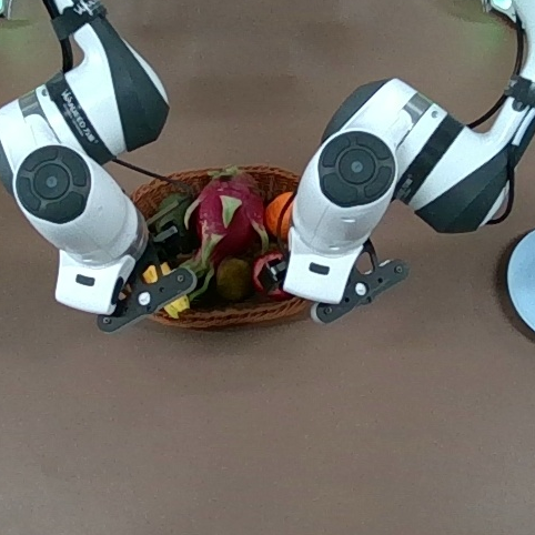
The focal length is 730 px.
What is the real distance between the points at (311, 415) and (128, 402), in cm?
26.7
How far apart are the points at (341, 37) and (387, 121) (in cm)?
66.4
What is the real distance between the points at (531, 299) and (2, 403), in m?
0.802
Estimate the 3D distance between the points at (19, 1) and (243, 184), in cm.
60.6
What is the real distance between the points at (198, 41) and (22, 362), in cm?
61.9
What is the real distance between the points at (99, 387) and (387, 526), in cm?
45.3
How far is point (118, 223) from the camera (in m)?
0.704
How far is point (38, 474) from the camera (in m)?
1.034
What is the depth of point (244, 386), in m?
1.070
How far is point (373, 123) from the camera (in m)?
0.667
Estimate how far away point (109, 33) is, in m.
0.694
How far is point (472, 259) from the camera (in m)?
1.137
